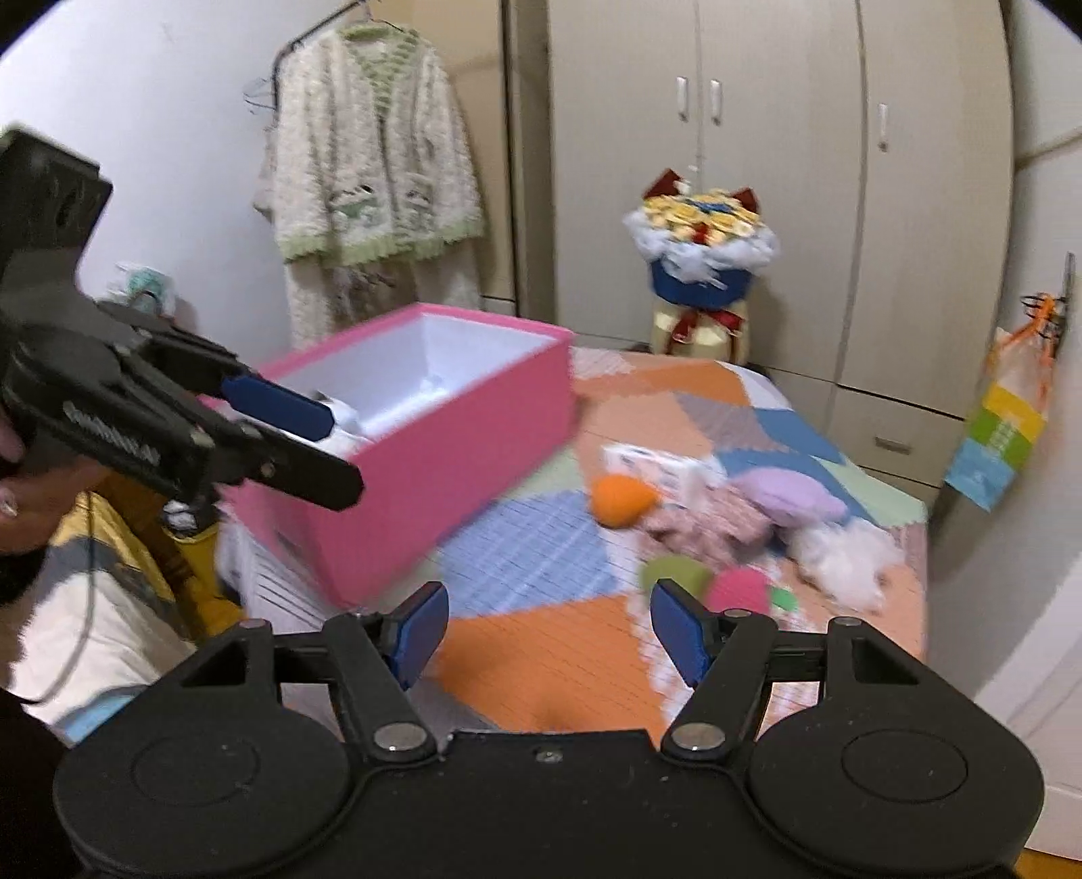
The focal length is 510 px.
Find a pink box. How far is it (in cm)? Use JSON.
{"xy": [464, 401], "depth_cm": 34.6}
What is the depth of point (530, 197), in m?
1.260
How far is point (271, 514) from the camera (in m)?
0.301
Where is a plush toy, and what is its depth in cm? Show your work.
Pixel: (621, 499)
Edge pixels: (590, 501), (659, 501)
Apparent size = 659 - 590 = 69 px
True size ~ 5.3 cm
Distance = focal length * true size / apparent size = 510 * 5.3 / 69 = 39.2 cm
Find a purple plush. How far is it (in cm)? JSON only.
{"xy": [794, 499], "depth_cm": 30.8}
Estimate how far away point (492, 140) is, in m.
1.155
